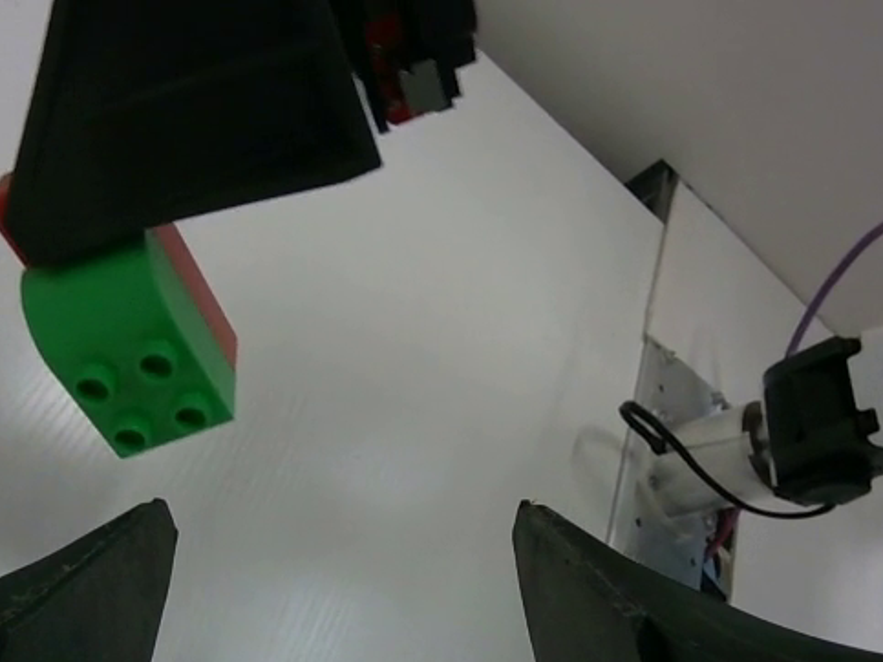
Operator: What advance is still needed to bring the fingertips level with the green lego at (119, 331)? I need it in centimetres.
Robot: ~3.5 cm
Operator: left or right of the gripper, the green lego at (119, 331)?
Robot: Left
